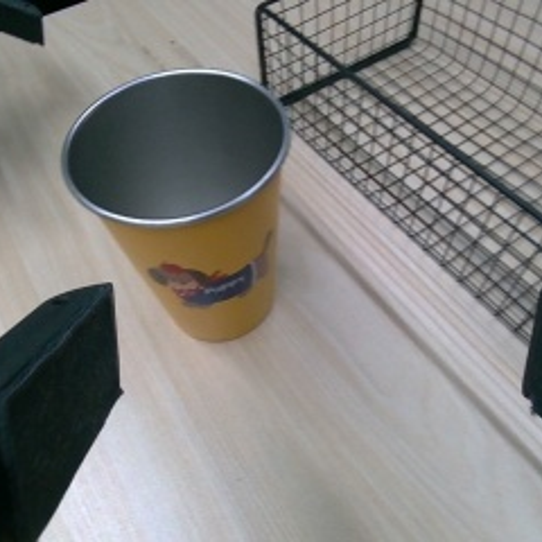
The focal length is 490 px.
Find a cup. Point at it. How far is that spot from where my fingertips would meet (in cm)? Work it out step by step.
Where the fingertips would meet: pixel (311, 299), depth: about 11.2 cm
Cup: pixel (179, 143), depth: about 23.0 cm
Ahead = object depth - fingertip depth = 23.0 - 11.2 = 11.8 cm
Right of the fingertips: about -5.2 cm
Down from the fingertips: about -6.6 cm
Distance = sqrt(ahead^2 + right^2 + down^2) = sqrt(11.8^2 + (-5.2)^2 + (-6.6)^2) = 14.5 cm
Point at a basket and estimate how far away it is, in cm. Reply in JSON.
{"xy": [504, 118], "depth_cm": 34.4}
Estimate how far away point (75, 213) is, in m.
0.318
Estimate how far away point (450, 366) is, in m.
0.244
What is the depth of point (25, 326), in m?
0.075
